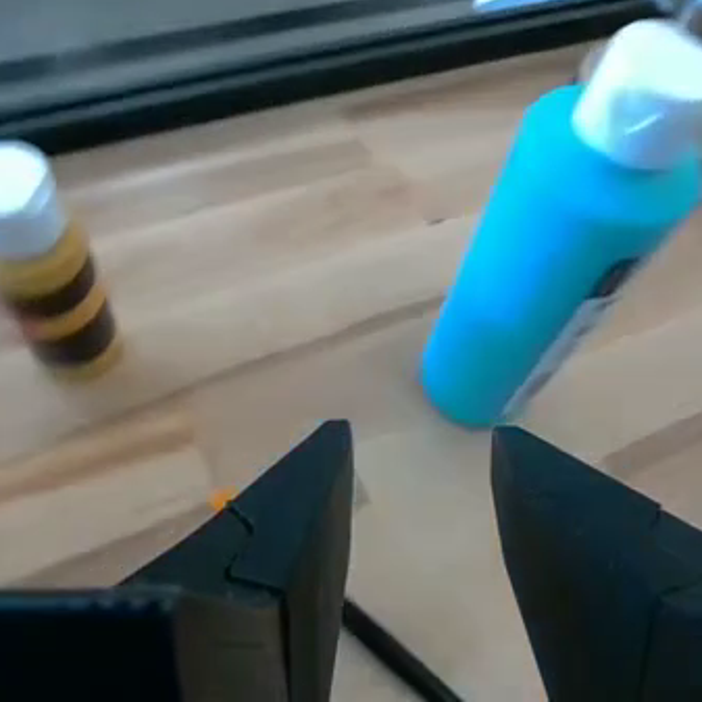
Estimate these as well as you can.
[request] Sweeping the thin shaft at <388, 650> away from the small brown-yellow bottle at <34, 265> means moving it which way in the image, right or left?
[reply] right
[request] Suppose the teal bottle at <565, 244> leans over sideways onto the thin shaft at <388, 650>. Which side of the teal bottle at <565, 244> should be propped, left or right, camera's view?
[reply] left
[request] Seen from the camera, which direction should I sweep my arm to get from the teal bottle at <565, 244> over to the small brown-yellow bottle at <34, 265>: left or right?
[reply] left
